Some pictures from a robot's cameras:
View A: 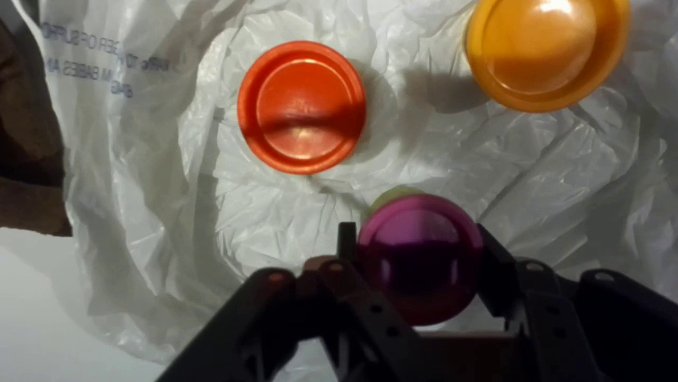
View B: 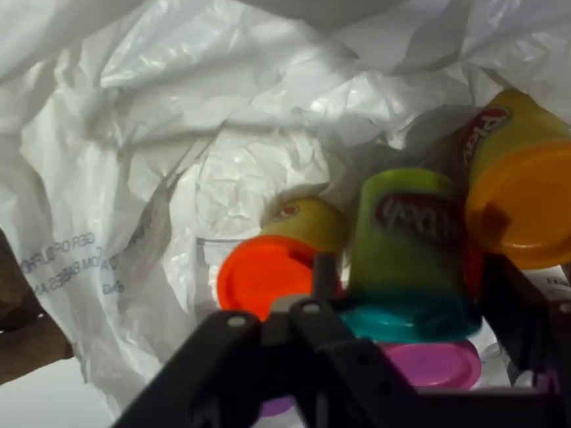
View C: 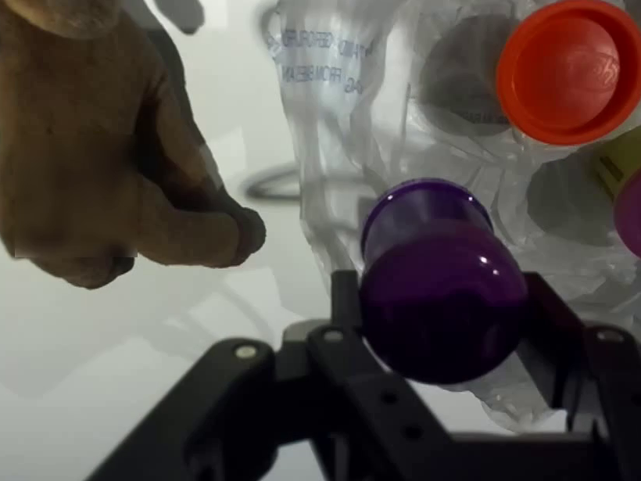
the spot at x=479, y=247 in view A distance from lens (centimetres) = 15
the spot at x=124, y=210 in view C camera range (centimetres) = 23
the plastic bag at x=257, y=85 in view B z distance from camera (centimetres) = 17
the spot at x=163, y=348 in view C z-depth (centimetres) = 37
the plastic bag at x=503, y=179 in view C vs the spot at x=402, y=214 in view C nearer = spot at x=402, y=214 in view C
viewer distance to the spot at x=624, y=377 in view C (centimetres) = 10
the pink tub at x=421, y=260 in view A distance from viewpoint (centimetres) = 15
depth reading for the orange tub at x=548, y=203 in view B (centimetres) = 16
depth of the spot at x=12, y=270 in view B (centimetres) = 26
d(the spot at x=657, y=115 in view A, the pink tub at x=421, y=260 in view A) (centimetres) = 13
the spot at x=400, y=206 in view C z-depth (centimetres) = 18
